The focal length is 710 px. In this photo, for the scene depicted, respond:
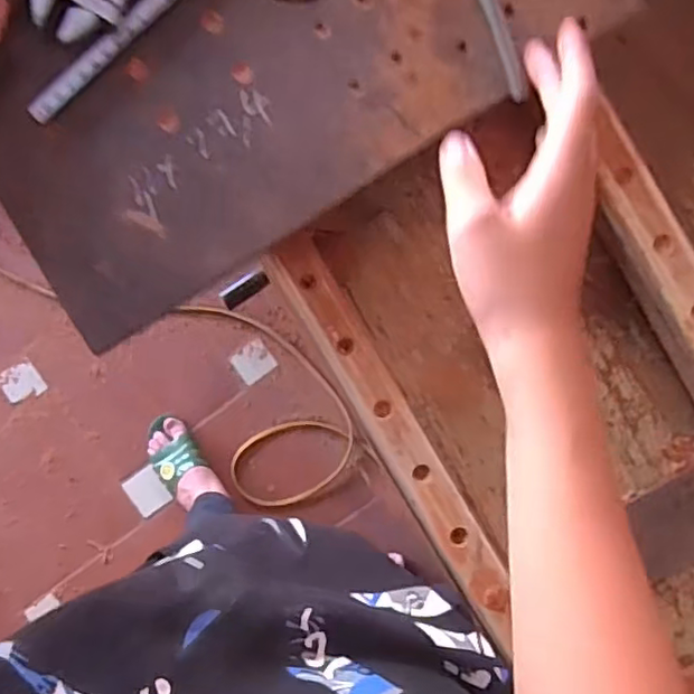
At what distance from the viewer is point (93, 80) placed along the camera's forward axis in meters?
0.470

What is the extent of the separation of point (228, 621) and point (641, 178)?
396mm

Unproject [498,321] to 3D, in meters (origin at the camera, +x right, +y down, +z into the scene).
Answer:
(0.073, -0.009, 0.385)

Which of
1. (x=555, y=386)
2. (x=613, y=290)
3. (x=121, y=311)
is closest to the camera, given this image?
(x=555, y=386)

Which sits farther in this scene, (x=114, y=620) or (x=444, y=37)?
(x=444, y=37)

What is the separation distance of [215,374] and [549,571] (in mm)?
999

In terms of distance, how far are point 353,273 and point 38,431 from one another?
931mm

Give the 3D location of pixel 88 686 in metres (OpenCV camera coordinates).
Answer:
(-0.102, 0.134, 0.249)

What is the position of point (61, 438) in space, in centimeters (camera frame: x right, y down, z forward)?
(-52.9, 16.7, 123.3)

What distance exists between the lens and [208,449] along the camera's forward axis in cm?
125.9

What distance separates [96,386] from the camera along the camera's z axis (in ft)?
4.113

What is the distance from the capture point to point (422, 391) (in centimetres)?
52.7

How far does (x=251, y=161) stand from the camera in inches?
18.73

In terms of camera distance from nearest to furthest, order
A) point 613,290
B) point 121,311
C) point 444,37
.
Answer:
point 121,311 < point 444,37 < point 613,290

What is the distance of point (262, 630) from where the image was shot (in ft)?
1.014

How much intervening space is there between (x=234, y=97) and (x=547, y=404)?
0.273 m

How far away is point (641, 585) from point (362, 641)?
0.442 feet

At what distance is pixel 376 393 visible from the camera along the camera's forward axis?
49.0cm

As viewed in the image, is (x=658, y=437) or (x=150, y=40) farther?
(x=658, y=437)

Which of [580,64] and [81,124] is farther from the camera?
[81,124]

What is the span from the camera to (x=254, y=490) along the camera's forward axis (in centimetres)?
131.0

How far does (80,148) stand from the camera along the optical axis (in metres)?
0.464

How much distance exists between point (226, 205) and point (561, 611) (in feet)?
1.009
